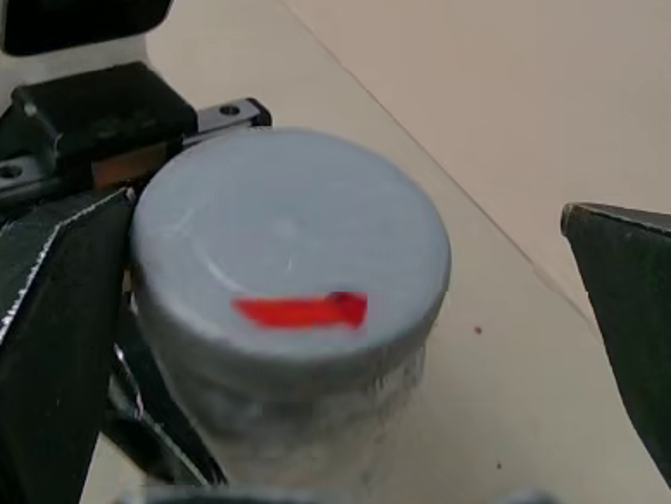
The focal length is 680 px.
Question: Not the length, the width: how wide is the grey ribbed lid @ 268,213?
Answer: 43 millimetres

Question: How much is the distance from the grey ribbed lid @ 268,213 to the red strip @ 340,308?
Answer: 19 millimetres

